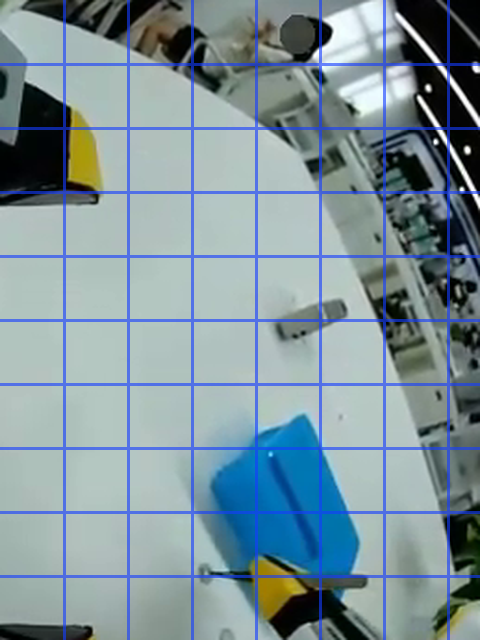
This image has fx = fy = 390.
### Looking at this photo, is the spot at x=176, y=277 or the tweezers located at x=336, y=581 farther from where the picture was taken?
The spot at x=176, y=277

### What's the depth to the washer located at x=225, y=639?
9 inches

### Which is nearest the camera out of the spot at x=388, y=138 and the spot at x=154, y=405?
The spot at x=154, y=405

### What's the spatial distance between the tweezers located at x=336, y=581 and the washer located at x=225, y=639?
4 inches

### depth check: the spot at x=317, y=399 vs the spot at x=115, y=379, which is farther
The spot at x=317, y=399

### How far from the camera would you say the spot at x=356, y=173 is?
103 inches

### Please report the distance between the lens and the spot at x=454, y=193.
203 inches

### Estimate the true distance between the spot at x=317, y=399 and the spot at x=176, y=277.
11 inches

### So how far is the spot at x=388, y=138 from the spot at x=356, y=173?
162 inches

